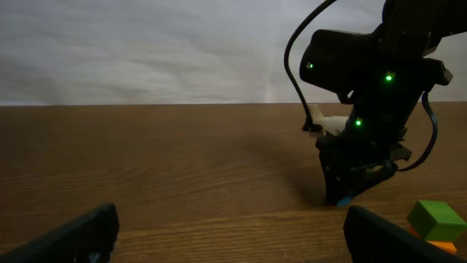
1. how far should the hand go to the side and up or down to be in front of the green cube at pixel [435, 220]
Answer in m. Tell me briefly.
About 0.191 meters right and 0.097 meters down.
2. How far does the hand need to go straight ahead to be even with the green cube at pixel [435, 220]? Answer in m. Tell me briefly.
0.095 meters from the fingertips.
